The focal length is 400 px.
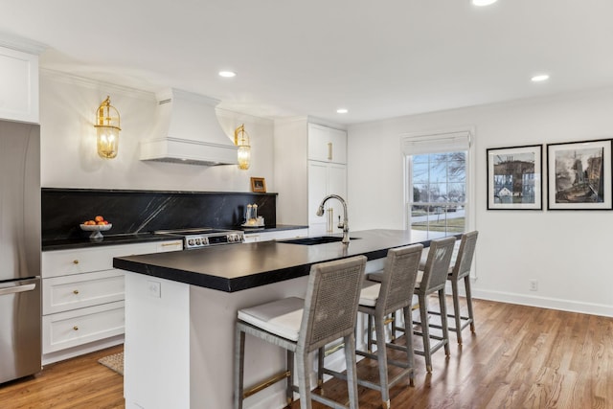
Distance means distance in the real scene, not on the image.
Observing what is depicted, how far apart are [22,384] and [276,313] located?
212 cm

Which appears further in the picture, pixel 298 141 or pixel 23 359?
pixel 298 141

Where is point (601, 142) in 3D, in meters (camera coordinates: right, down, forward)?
(3.12, -0.66, 4.26)

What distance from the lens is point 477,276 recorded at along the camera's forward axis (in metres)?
5.06

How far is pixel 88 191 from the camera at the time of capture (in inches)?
152

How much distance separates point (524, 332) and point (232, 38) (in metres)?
3.59

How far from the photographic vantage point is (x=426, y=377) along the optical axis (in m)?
2.78

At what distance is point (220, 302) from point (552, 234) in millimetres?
4124

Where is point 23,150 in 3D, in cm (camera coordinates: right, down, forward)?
(-198, -37, 282)

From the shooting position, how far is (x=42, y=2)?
236cm

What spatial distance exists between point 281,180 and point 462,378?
370cm

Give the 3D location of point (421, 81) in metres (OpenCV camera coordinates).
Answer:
(1.14, -1.21, 3.98)

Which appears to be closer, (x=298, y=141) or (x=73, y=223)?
(x=73, y=223)

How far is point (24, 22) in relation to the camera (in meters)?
2.60

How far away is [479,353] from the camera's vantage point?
3.22 metres

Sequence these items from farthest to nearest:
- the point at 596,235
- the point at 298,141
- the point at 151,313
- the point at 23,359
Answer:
the point at 298,141, the point at 596,235, the point at 23,359, the point at 151,313

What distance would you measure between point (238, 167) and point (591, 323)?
432 centimetres

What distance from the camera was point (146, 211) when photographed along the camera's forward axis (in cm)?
431

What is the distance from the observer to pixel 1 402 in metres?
2.53

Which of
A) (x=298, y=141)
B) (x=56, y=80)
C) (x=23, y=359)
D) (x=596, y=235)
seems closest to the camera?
(x=23, y=359)

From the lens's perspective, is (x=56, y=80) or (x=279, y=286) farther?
(x=56, y=80)

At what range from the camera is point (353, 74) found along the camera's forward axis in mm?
3730

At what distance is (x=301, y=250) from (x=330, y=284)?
2.52ft
